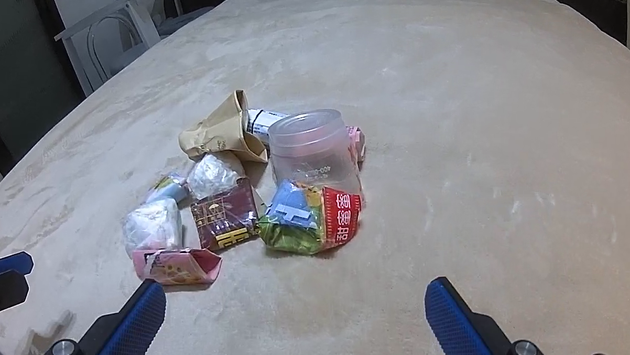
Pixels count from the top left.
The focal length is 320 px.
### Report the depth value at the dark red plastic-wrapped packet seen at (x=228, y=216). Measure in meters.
0.253 m

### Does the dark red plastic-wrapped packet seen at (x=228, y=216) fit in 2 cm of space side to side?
No

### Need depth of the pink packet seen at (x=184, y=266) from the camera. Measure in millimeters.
214 mm

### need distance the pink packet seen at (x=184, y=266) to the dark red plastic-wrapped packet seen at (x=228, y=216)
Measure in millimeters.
57 mm

